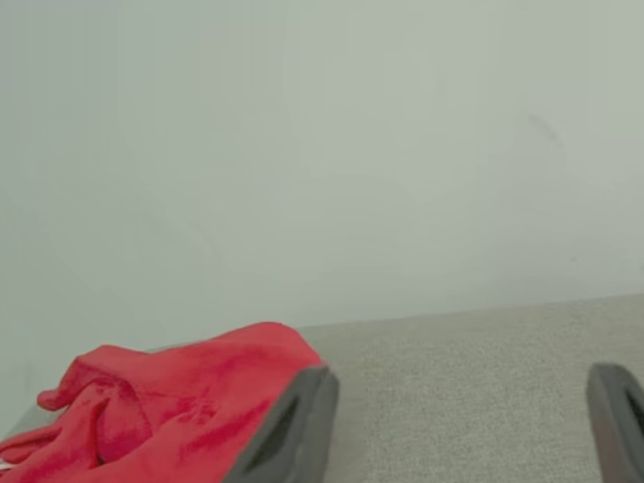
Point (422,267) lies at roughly 28 inches from the camera.
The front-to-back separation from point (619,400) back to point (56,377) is 29 inches.
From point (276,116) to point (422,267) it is 9 inches.
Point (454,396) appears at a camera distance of 13 inches.
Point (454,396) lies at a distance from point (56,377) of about 24 inches.
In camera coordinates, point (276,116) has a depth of 26 inches.
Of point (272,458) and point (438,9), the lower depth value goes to point (272,458).
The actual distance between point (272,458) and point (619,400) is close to 2 inches.
